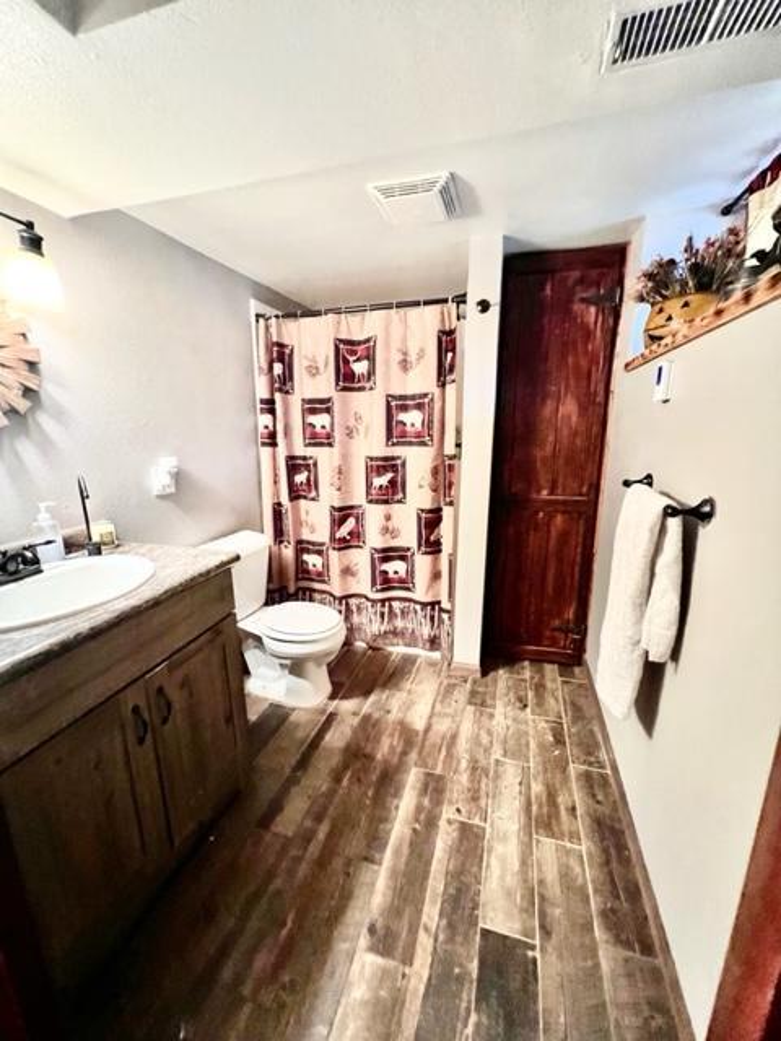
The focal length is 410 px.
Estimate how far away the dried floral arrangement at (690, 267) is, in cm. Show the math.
Opposite edges: (635, 283), (745, 256)
True size ≈ 31.9 cm
Size in the image = √((745 − 635)² + (283 − 256)²) = 113 px
Distance from the camera = focal length × true size / size in the image = 410 × 31.9 / 113 = 115.7 cm
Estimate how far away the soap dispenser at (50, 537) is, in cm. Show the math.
Opposite edges: (43, 502), (53, 563)
True size ≈ 18.9 cm
Size in the image = √((53 − 43)² + (563 − 502)²) = 62 px
Distance from the camera = focal length × true size / size in the image = 410 × 18.9 / 62 = 125.0 cm
